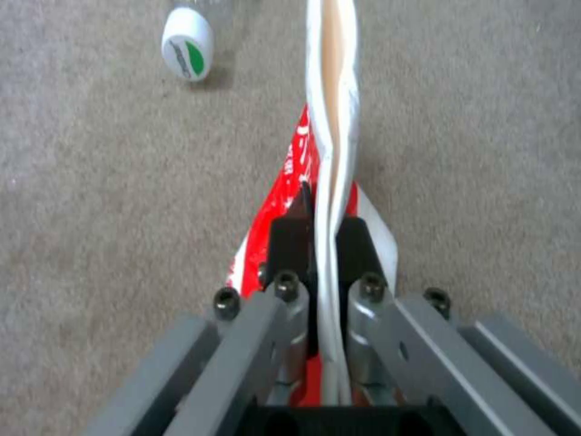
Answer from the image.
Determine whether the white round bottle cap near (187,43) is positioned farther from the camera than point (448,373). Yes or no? yes
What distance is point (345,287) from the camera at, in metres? 0.100 m
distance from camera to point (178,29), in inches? 7.3 in
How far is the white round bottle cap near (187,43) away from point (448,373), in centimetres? 19.5 cm
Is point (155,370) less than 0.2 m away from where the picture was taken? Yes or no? yes
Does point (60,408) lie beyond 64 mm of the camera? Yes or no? yes
